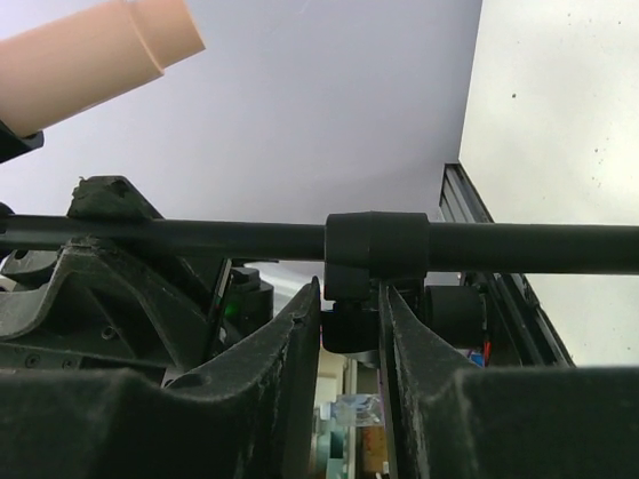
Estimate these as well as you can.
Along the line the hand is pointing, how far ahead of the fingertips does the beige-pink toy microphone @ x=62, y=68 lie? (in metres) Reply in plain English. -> The along-axis distance from the fingertips to the beige-pink toy microphone @ x=62, y=68 works out to 0.074 metres.
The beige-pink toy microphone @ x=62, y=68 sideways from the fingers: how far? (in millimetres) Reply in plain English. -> Measured sideways from the fingers, the position of the beige-pink toy microphone @ x=62, y=68 is 108 millimetres left.
